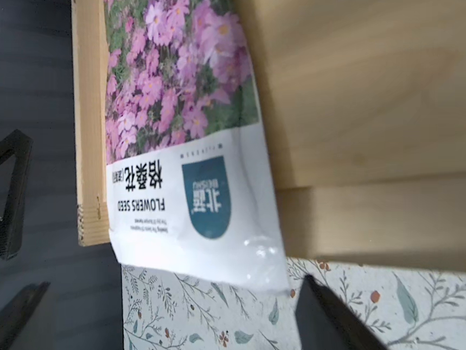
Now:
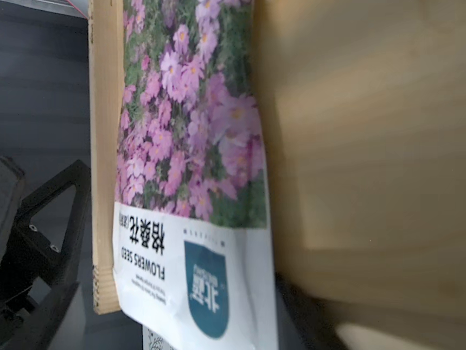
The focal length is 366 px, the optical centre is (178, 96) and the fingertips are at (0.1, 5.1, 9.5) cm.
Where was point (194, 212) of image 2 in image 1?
[189, 135]
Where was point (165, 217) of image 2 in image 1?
[161, 152]
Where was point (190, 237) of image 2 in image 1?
[187, 159]
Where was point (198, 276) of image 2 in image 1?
[198, 189]
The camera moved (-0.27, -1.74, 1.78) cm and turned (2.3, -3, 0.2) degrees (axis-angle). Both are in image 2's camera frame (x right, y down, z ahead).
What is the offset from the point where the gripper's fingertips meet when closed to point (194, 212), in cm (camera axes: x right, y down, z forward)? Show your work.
Match in image 1: (189, 135)
Lens distortion: small, but non-square pixels can throw off triangulation
Estimated depth ≈ 12.0 cm
Right of the camera ≈ 0.5 cm
Down from the camera ≈ 3.5 cm
From the fingertips = (right, down, depth) - fingertips = (0.5, 3.5, 12.0) - (0.1, 5.1, 9.5) = (0.4, -1.6, 2.5) cm
Between the fingers? no
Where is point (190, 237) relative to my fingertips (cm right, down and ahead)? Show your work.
Match in image 1: (187, 159)
Lens distortion: small
With the camera's turn undone = (187, 159) rotated by (-2.3, 3, -0.2) degrees = (207, 174)
Parallax in y = 174 - 237 = -63 px
Pixels from centre = 174 - 96 = 78 px
Depth = (focal length × move down - pixels from centre × move ahead) / parallax = (366 × (-1.74) - 78 × 1.78) / (-63) = (-636.84 - 138.84) / (-63) = -775.68 / (-63) = 12.3 cm
Right of the camera ≈ 0.4 cm
Down from the camera ≈ 4.4 cm
From the fingertips = (right, down, depth) - fingertips = (0.4, 4.4, 12.3) - (0.1, 5.1, 9.5) = (0.3, -0.7, 2.8) cm
Between the fingers? no
